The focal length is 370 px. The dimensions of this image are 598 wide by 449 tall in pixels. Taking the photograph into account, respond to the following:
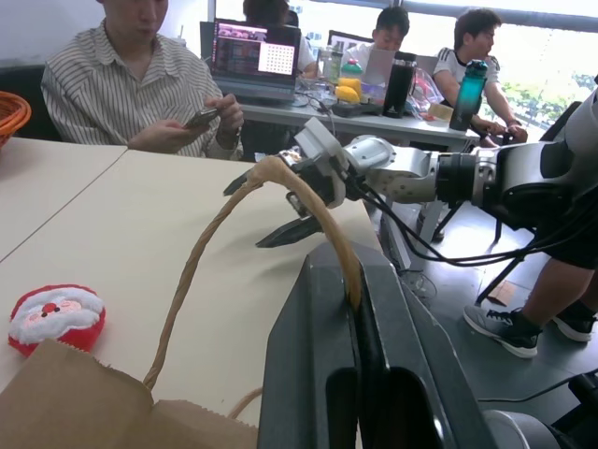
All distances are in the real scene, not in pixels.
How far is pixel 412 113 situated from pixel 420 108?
4.4cm

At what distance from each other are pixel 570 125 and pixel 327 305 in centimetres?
35.1

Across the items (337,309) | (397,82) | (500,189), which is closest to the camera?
(337,309)

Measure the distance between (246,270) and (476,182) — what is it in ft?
0.887

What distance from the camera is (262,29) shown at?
3.882 ft

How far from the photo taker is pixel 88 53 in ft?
2.765

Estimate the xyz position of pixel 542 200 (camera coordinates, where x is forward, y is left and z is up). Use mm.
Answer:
(346, -227, 25)

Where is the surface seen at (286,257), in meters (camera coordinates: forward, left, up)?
(0.453, 0.019, -0.038)

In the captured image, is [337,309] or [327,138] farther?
[327,138]

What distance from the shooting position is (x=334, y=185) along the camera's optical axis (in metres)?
0.411

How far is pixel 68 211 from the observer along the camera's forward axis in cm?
49.4

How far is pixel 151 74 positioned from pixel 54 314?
750 mm

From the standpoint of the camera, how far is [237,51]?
3.973 ft

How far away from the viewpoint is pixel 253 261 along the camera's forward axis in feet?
1.424

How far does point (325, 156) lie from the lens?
0.389m

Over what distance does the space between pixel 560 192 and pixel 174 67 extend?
88.1cm

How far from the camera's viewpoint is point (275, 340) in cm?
6.7

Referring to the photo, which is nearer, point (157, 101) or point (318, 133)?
point (318, 133)

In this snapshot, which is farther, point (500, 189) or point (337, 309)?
point (500, 189)

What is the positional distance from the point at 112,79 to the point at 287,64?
573 mm

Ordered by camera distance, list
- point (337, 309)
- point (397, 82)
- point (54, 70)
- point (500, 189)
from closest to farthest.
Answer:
1. point (337, 309)
2. point (500, 189)
3. point (54, 70)
4. point (397, 82)

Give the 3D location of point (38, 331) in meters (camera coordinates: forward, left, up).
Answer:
(0.288, 0.209, -0.083)

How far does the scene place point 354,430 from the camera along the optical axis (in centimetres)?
6.1
